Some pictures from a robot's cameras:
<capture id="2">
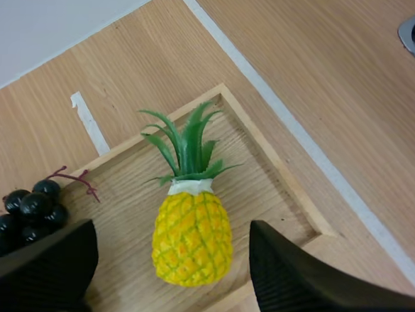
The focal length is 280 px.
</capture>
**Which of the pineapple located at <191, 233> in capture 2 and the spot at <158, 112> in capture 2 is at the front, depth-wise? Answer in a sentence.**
That would be the pineapple located at <191, 233> in capture 2.

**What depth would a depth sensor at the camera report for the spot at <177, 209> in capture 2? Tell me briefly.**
Maybe 18.6 centimetres.

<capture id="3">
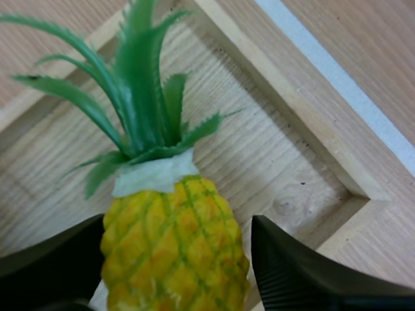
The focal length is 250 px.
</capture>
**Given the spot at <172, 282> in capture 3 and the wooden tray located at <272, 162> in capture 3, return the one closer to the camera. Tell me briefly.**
Going with the spot at <172, 282> in capture 3.

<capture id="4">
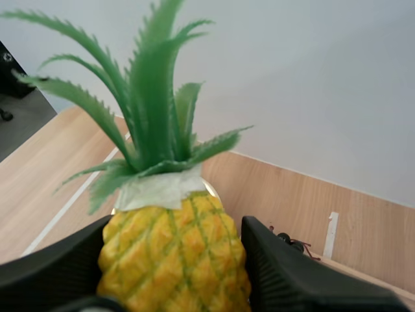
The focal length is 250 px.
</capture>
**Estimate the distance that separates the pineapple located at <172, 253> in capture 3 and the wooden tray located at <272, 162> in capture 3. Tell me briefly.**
About 8.0 centimetres apart.

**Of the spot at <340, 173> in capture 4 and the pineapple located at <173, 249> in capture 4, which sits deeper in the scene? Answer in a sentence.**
The spot at <340, 173> in capture 4 is the farther one.

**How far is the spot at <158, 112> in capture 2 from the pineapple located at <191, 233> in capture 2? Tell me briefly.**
Around 14.6 centimetres, point to point.

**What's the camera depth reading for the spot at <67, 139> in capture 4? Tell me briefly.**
Maybe 58.2 centimetres.

